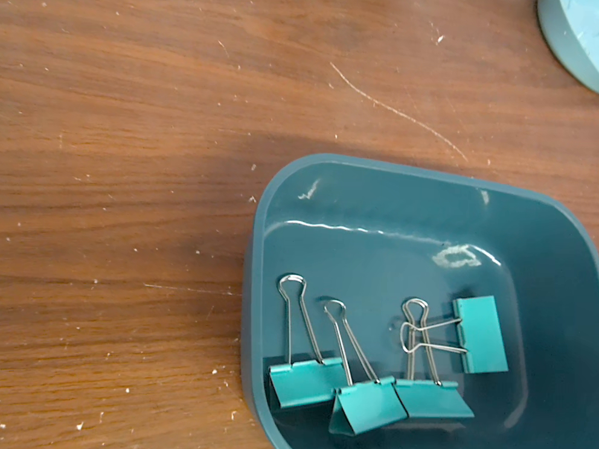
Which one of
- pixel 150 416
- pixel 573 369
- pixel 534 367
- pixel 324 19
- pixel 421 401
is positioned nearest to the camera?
pixel 150 416

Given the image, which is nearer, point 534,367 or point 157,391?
point 157,391

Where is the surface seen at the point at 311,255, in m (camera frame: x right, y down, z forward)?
(0.006, 0.022, 0.291)

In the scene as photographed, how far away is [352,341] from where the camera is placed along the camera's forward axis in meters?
0.28

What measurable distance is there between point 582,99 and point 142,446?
522mm

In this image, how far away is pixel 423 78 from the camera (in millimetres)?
391

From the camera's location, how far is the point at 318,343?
10.81 inches

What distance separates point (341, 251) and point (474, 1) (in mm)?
312

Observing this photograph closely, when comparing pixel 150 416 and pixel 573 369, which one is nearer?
pixel 150 416

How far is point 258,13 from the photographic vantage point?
337 millimetres

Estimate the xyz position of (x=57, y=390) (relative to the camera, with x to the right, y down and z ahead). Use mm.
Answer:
(-135, 87, 208)

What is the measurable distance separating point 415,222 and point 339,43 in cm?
15.9

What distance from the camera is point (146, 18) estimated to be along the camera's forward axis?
0.968ft

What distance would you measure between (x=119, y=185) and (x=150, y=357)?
0.342ft

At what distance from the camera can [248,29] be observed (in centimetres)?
32.9

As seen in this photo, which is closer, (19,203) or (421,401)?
(19,203)

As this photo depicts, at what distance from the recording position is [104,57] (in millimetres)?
273

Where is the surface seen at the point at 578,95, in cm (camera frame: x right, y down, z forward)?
(28.8, -12.7, 47.8)

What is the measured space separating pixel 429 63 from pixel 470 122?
0.206ft

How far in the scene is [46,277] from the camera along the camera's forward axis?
0.723 ft

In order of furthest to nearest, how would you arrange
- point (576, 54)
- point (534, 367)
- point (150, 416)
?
point (576, 54), point (534, 367), point (150, 416)

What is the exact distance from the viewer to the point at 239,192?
0.935 ft
